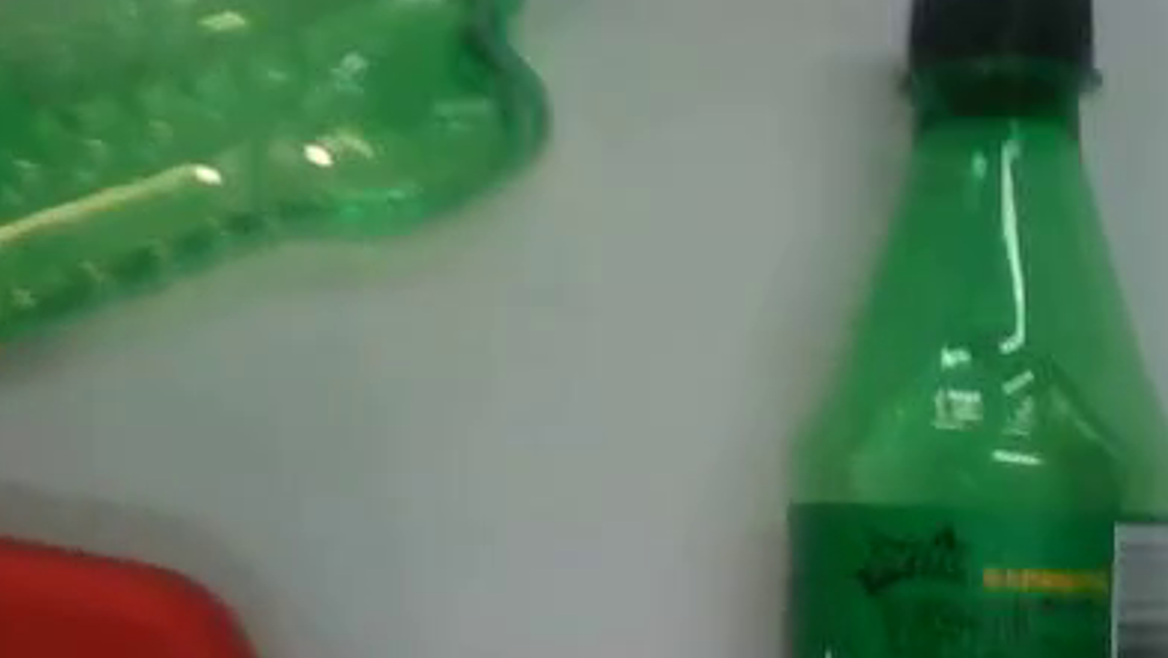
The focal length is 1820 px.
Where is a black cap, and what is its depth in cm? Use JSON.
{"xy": [990, 13], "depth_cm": 28.3}
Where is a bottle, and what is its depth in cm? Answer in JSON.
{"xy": [990, 480], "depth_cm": 25.9}
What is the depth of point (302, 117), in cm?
29.1
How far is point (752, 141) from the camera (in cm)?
32.5
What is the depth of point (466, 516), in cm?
32.7
